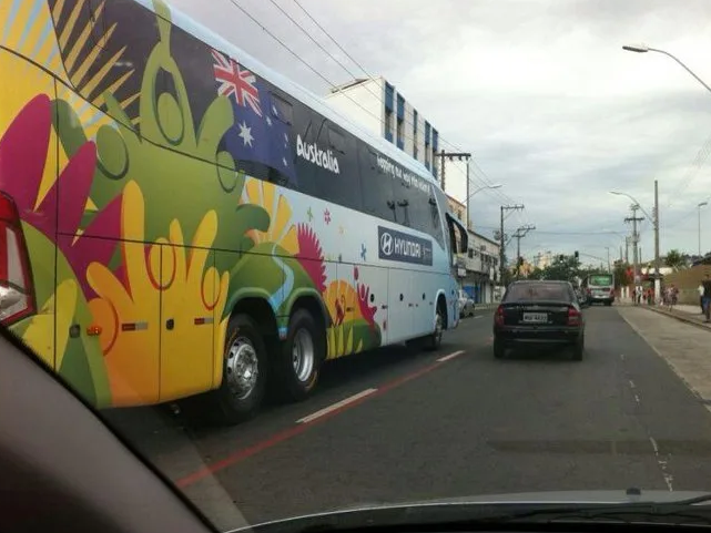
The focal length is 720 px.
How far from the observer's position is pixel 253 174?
732cm

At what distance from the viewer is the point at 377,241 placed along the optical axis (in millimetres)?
11285

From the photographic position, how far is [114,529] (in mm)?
1563

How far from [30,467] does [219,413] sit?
5966 mm

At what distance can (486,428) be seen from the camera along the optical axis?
7.41 meters

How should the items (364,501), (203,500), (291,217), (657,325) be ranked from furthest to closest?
1. (657,325)
2. (291,217)
3. (364,501)
4. (203,500)

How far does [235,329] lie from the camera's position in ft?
23.1

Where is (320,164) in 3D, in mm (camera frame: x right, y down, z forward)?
(-448, -1289, 9134)

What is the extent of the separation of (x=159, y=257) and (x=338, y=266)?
4.22 metres

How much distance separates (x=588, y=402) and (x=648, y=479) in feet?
11.9

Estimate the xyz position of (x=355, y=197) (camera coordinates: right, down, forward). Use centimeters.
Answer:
(0, -98, 1033)

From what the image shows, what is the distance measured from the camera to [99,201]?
503 centimetres

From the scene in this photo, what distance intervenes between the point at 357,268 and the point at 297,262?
2.21m

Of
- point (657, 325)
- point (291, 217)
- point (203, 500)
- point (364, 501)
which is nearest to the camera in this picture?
point (203, 500)

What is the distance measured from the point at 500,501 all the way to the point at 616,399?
23.6ft

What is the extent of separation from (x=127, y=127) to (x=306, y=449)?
10.3ft

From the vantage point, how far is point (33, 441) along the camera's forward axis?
57.7 inches

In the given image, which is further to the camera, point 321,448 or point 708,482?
point 321,448

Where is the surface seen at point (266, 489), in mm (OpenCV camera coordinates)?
(-640, 1608, 5226)

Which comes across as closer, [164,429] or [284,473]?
[284,473]

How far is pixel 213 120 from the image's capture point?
21.9ft

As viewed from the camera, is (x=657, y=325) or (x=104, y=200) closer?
(x=104, y=200)

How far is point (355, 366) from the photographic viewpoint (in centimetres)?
1297
